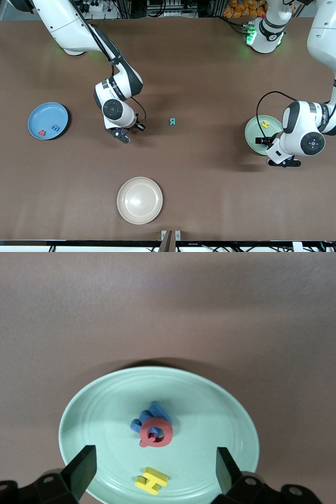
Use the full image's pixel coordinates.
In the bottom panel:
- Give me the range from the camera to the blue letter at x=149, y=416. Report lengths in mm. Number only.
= 202
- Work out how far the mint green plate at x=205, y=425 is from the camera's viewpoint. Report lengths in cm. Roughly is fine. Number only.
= 21
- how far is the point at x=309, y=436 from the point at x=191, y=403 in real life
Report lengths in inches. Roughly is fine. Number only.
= 5
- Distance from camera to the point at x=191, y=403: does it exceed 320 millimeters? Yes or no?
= No.
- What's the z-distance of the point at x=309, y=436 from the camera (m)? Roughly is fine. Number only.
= 0.22
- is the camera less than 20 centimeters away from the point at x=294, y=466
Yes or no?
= No.
